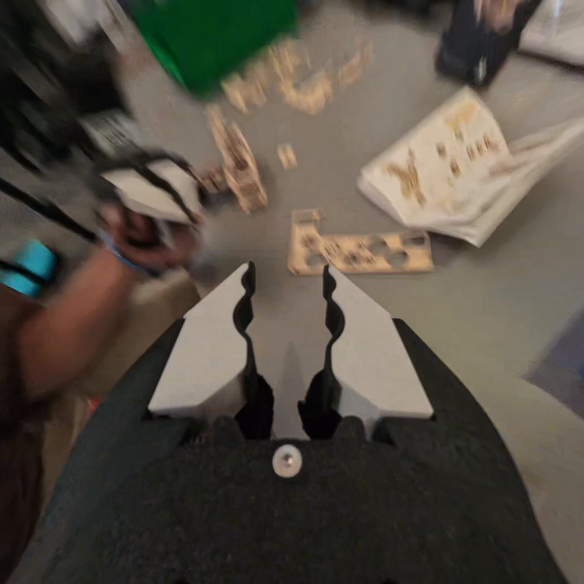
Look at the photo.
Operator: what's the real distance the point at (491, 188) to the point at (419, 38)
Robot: About 367 millimetres.
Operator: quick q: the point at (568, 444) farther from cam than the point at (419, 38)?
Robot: No.
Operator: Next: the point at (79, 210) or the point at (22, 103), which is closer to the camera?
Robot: The point at (22, 103).
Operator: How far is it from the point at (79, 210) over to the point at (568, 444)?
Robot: About 2270 millimetres.
